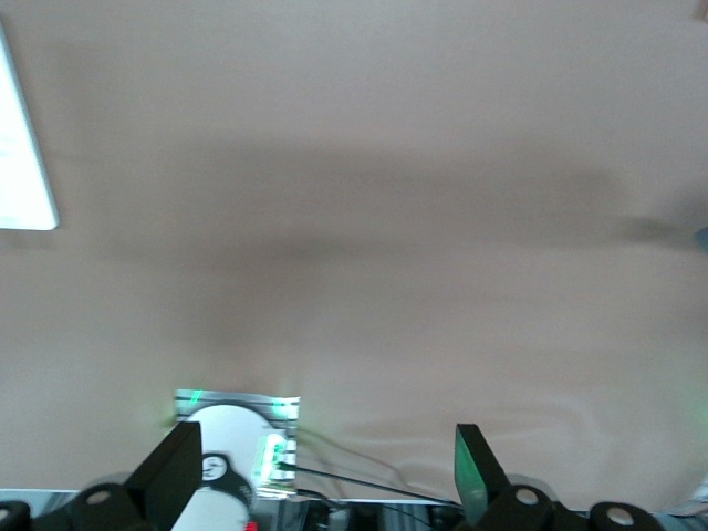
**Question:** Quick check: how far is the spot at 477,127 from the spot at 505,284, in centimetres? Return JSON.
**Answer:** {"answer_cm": 23.2}

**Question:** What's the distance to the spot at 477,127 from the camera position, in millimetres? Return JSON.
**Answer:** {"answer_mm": 516}

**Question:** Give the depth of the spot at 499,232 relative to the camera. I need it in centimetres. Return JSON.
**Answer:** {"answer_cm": 58.3}

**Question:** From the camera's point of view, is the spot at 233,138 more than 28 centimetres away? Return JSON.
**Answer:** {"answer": true}

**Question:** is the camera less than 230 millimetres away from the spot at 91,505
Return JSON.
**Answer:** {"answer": true}

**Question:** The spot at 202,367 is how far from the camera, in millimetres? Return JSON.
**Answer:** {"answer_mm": 671}

